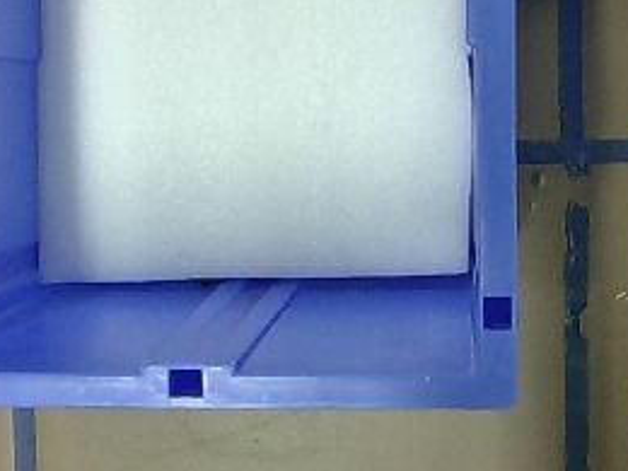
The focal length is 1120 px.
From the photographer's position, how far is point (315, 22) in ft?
1.41

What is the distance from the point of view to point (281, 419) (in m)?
0.49

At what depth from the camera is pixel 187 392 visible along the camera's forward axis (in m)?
0.35

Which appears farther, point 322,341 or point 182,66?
point 182,66

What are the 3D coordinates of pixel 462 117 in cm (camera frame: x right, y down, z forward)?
(5.7, -4.6, 42.7)

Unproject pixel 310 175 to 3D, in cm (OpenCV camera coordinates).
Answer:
(-0.1, -2.4, 43.9)

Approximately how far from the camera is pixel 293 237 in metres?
0.44

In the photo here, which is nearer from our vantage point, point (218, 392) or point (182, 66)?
point (218, 392)

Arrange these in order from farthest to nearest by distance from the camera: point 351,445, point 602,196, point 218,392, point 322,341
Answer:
point 351,445
point 602,196
point 322,341
point 218,392

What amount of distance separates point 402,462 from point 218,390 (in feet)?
0.53

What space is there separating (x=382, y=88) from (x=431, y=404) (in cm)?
13.9

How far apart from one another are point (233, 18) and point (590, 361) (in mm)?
204

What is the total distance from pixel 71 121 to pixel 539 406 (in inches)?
8.88

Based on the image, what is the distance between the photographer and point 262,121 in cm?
43.8

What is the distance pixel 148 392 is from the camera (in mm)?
351

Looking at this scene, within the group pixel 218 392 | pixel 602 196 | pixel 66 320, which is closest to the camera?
pixel 218 392

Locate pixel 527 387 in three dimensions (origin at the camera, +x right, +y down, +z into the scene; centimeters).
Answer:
(9.0, 6.4, 47.2)

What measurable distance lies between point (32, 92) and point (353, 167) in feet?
0.42

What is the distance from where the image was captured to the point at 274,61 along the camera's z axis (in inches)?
17.12

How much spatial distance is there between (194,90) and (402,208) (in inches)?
3.69

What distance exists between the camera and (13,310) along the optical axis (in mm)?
431

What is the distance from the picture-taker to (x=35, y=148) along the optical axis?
1.473ft
